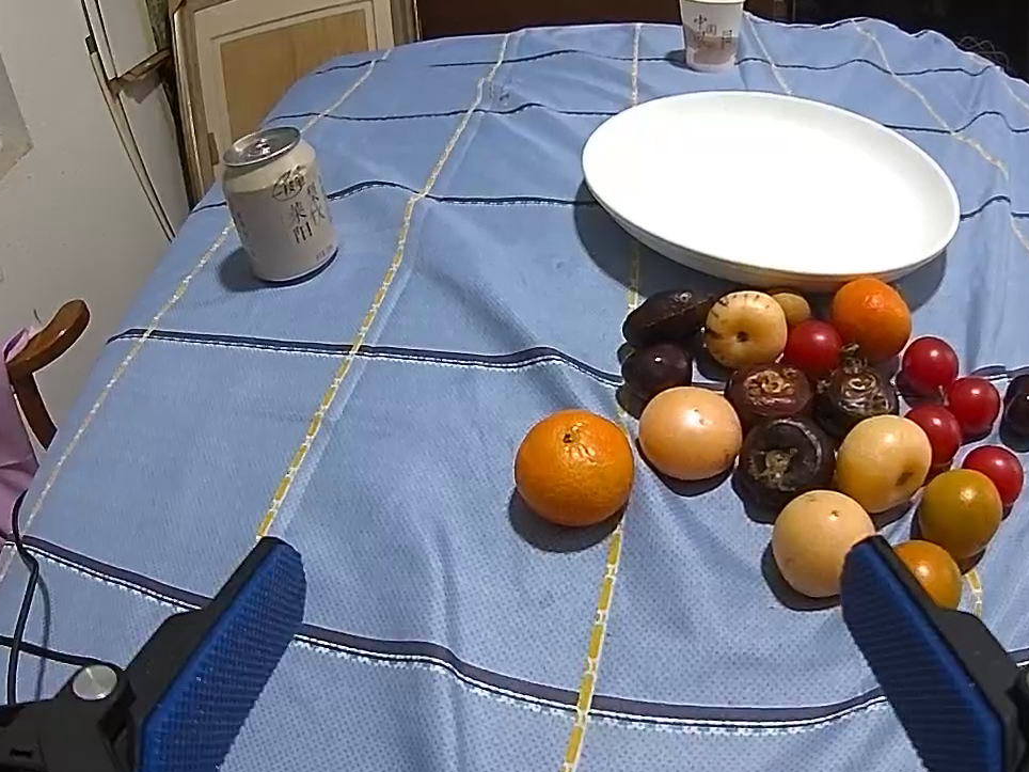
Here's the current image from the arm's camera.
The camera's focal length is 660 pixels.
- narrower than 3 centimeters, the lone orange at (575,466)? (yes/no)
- No.
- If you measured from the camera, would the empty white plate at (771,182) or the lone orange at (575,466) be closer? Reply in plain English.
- Between the empty white plate at (771,182) and the lone orange at (575,466), the lens is nearest to the lone orange.
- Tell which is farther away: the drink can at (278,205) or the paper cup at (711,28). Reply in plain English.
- Of the pair the drink can at (278,205) and the paper cup at (711,28), the one farther out is the paper cup.
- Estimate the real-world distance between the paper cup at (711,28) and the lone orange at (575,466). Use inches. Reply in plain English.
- The lone orange at (575,466) lies at a distance from the paper cup at (711,28) of about 21 inches.
